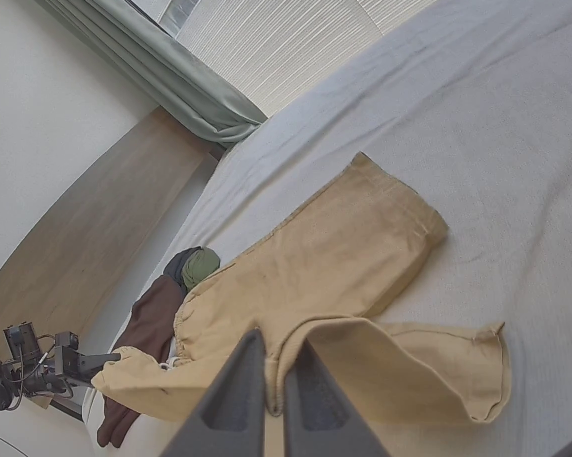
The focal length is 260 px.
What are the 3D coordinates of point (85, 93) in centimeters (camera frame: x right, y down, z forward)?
(-102.3, -65.7, 97.3)

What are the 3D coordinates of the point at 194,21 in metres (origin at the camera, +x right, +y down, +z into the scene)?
(-0.450, -1.018, 0.989)

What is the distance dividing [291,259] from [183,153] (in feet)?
3.71

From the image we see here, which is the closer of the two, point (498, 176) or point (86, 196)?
point (498, 176)

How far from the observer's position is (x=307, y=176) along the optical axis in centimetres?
52.9

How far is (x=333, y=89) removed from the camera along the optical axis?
78.4cm

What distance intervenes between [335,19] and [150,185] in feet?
3.74

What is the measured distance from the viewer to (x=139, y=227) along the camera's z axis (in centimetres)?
101.2

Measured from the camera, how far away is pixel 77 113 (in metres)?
0.94

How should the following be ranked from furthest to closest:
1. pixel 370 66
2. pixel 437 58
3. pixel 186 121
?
pixel 186 121
pixel 370 66
pixel 437 58

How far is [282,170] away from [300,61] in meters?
0.79

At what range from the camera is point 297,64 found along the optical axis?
1.10m

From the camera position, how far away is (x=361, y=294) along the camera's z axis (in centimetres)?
25.4

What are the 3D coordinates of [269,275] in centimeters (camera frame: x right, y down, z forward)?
(-2.5, 7.1, 38.9)

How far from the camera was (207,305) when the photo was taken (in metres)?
0.46

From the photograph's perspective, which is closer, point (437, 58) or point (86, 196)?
point (437, 58)

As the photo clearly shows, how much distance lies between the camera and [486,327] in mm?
162

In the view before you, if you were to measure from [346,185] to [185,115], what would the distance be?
1153 millimetres

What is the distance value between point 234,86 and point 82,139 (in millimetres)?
822

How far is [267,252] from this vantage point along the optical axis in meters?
0.43

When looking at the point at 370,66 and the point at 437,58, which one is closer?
the point at 437,58

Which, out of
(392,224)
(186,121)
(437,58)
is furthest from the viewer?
(186,121)

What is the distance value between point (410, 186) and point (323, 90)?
72.6 cm
